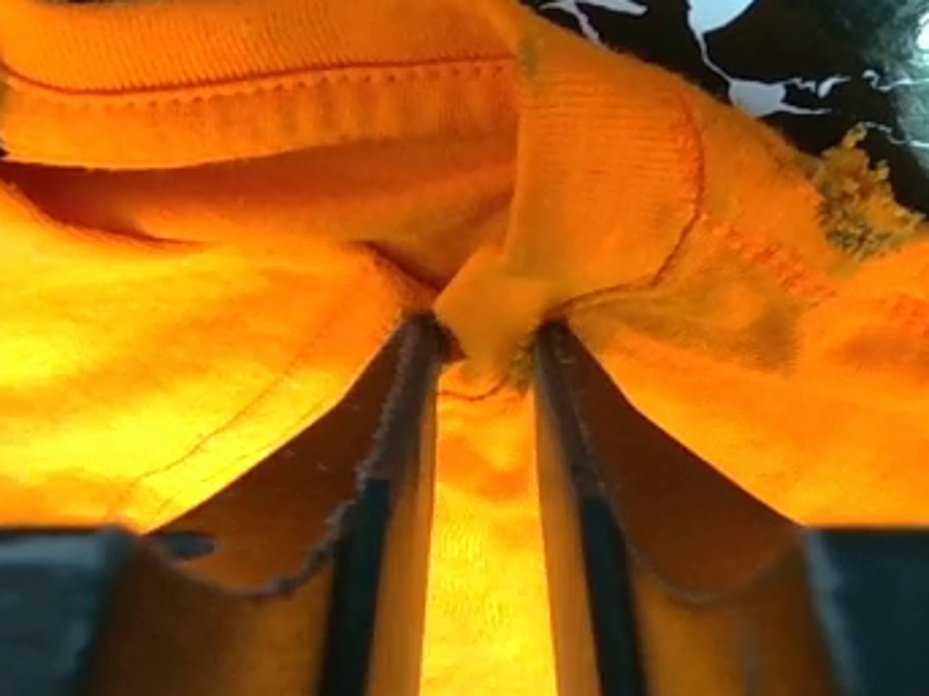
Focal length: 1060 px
Is the orange cloth at 79,329 farther from the right or left edge of the photo? Answer: right
Imagine arms parked at each side of the frame. Which arm, right or left, would need to stretch less to reach the orange cloth at 79,329? Answer: left
